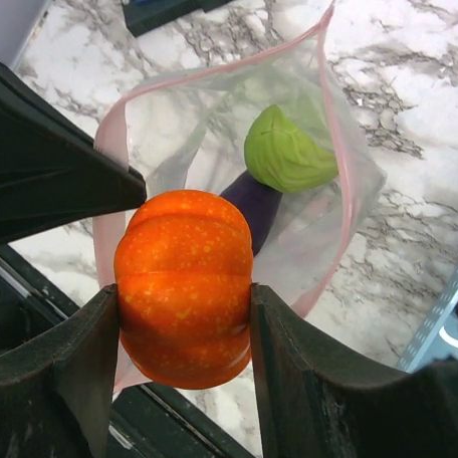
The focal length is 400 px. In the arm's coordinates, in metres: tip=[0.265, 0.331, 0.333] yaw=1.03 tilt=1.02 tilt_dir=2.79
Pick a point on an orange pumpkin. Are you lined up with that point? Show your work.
Orange pumpkin: at (183, 260)
Spot straight below the gripper: (192, 295)
Error right in the image ≈ 0.002 m
Error up in the image ≈ 0.012 m
Image right, in the arm's axes = (cos(yaw), sin(yaw)) = (cos(1.03), sin(1.03)) = (0.515, 0.857)
Image up, in the arm's axes = (-sin(yaw), cos(yaw)) = (-0.857, 0.515)
Move = error right · image right + error up · image up = 0.002 · (0.515, 0.857) + 0.012 · (-0.857, 0.515) = (-0.009, 0.008) m
New position = tip + move = (0.265, 0.331) + (-0.009, 0.008) = (0.256, 0.339) m
Length of the move = √((-0.009)² + 0.008²) = 0.012 m
Lined up (within 0.02 m)? 0.012 < 0.02, so yes
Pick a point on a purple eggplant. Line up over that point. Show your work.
Purple eggplant: at (255, 198)
Spot straight below the gripper: (192, 295)
Error right in the image ≈ -0.020 m, after correcting for the viewing angle (in raw pixels, the point is right of the landing spot)
Error up in the image ≈ 0.092 m
Image right, in the arm's axes = (cos(yaw), sin(yaw)) = (cos(1.03), sin(1.03)) = (0.515, 0.857)
Image up, in the arm's axes = (-sin(yaw), cos(yaw)) = (-0.857, 0.515)
Move = error right · image right + error up · image up = -0.020 · (0.515, 0.857) + 0.092 · (-0.857, 0.515) = (-0.089, 0.030) m
New position = tip + move = (0.265, 0.331) + (-0.089, 0.030) = (0.176, 0.361) m
Length of the move = √((-0.089)² + 0.030²) = 0.094 m
Lined up to begin with (within 0.02 m)? 0.094 ≥ 0.02, so no
